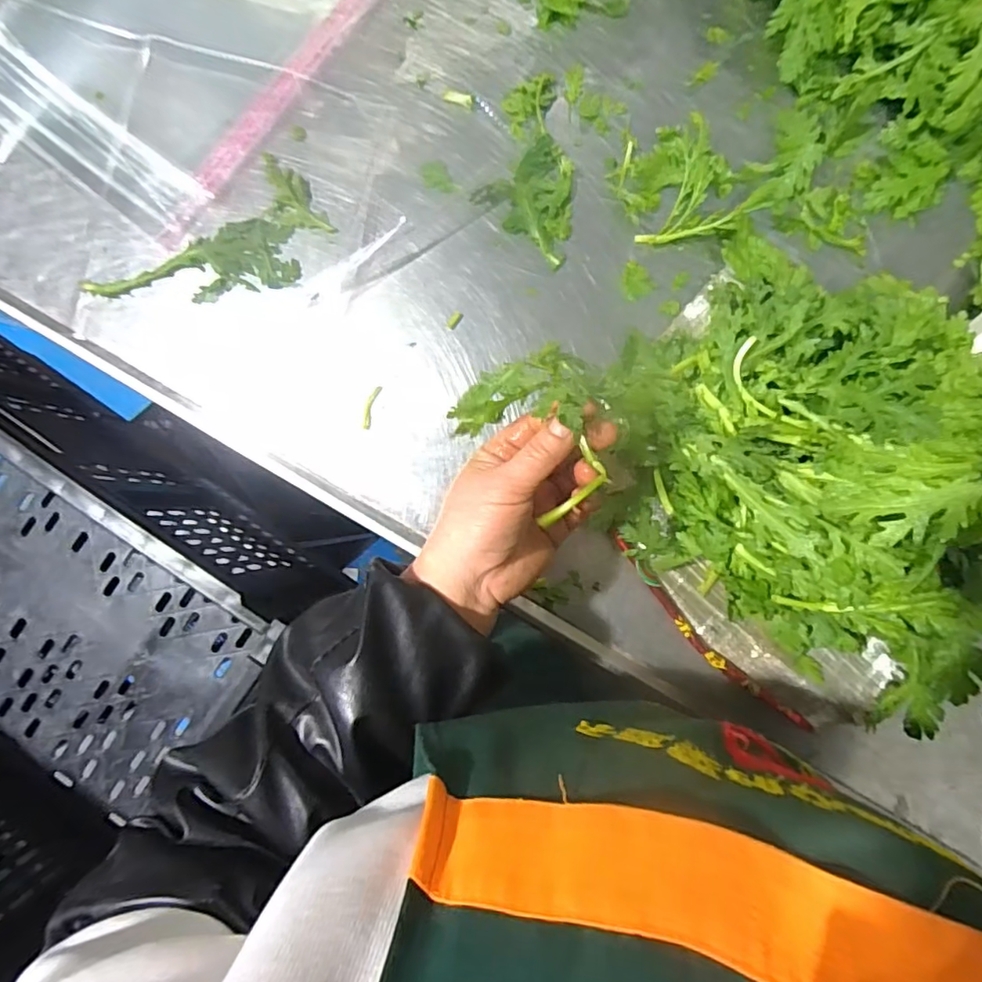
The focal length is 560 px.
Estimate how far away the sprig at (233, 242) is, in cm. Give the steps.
Edges: (91, 296), (280, 161)
Physical size ≈ 17.9 cm
Size in the image = √((280 - 91)² + (296 - 161)²) = 232 px
Distance = focal length × physical size / size in the image = 560 × 17.9 / 232 = 43.2 cm
